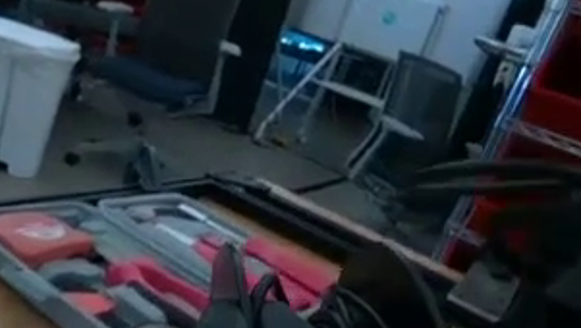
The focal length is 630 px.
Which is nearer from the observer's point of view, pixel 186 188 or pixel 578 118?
pixel 186 188

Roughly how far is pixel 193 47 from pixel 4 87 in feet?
3.501

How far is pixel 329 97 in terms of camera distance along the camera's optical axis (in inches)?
189.47

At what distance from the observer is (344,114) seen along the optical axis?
4.806 m

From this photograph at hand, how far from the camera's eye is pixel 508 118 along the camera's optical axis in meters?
1.862

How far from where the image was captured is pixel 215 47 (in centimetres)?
321.8

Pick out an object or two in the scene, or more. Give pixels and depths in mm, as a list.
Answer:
- white bin (20, 93): 2492 mm

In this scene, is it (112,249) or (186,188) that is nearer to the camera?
(112,249)

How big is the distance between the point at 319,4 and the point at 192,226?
4.432m

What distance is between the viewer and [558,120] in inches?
69.65

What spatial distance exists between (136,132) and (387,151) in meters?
1.413

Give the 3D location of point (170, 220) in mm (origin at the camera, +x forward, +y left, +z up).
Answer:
(545, 107, -50)

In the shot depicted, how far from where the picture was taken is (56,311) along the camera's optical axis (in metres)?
0.345

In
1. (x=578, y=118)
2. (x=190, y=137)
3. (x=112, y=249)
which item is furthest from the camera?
(x=190, y=137)

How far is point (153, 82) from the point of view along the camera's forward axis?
3.026 meters

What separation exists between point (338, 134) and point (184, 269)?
4.289 meters

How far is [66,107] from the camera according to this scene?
3.654 meters

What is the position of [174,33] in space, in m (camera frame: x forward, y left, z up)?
(3.299, 0.616, 0.681)
